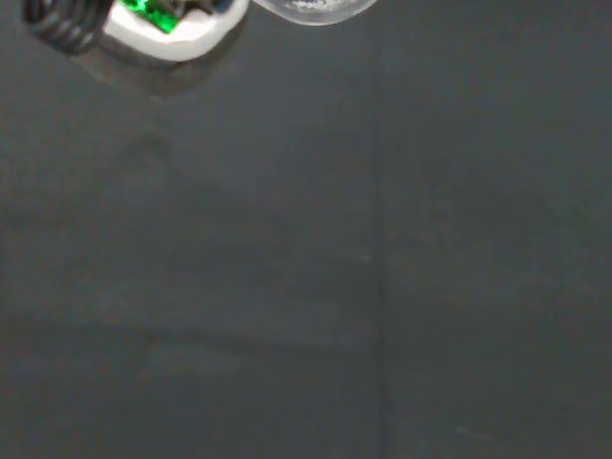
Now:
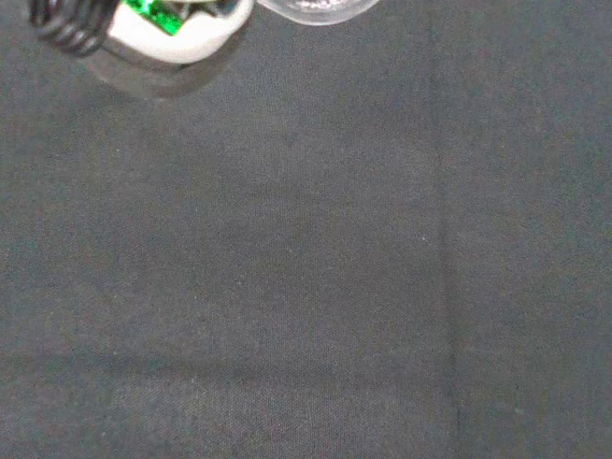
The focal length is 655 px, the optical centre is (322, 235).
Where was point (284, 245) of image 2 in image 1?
[267, 255]
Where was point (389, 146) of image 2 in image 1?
[343, 189]
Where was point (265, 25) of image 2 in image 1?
[256, 95]
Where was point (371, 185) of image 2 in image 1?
[330, 216]
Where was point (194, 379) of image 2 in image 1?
[202, 344]
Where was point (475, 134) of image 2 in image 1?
[403, 185]
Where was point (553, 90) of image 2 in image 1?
[458, 158]
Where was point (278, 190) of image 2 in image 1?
[263, 216]
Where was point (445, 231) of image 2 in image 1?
[380, 252]
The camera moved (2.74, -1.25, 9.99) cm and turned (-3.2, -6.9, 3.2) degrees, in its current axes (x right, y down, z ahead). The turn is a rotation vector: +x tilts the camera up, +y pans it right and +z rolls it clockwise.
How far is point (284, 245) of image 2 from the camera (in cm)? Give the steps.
In image 1: (267, 255)
Lens distortion: small
Corrected for the turn = (267, 255) rotated by (3.2, 6.9, -3.2) degrees = (346, 219)
Parallax in x = 346 - 284 = 62 px
Pixels from centre = 346 - 322 = 24 px
Depth = (focal length · move right - pixels from centre · move ahead) / parallax = (655 · 2.74 - 24 · 9.99) / 62 = (1794.7 - 239.76) / 62 = 1554.94 / 62 = 25.1 cm
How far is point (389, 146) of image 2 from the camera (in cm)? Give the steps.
In image 1: (343, 189)
Lens distortion: small
Corrected for the turn = (343, 189) rotated by (3.2, 6.9, -3.2) degrees = (419, 148)
Parallax in x = 419 - 389 = 30 px
Pixels from centre = 419 - 322 = 97 px
Depth = (focal length · move right - pixels from centre · move ahead) / parallax = (655 · 2.74 - 97 · 9.99) / 30 = (1794.7 - 969.03) / 30 = 825.67 / 30 = 27.5 cm
